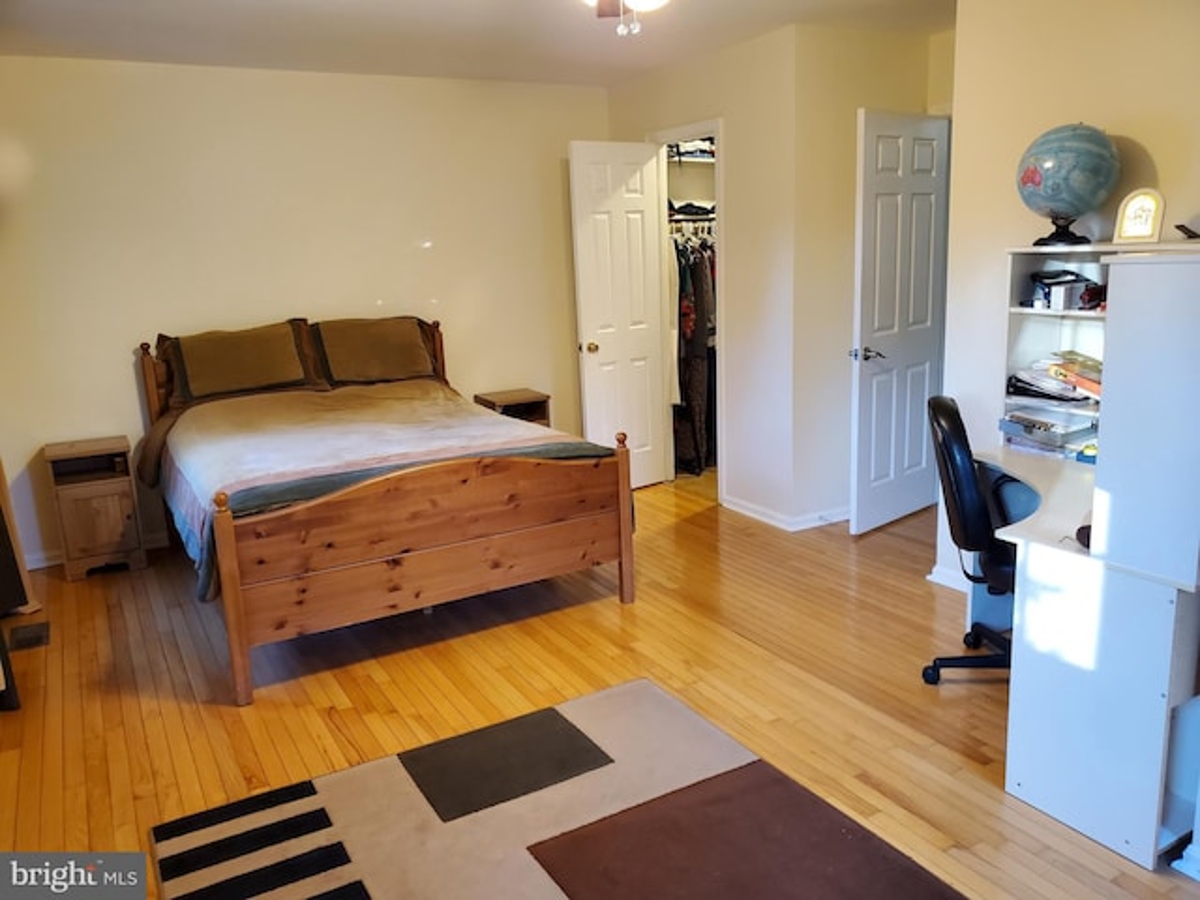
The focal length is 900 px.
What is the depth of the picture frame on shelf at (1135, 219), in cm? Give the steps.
Opposite edges: (1138, 189), (1138, 243)
True size ~ 16.4 cm
Size in the image = 243 - 189 = 54 px
Depth = focal length * true size / size in the image = 900 * 16.4 / 54 = 273.3 cm
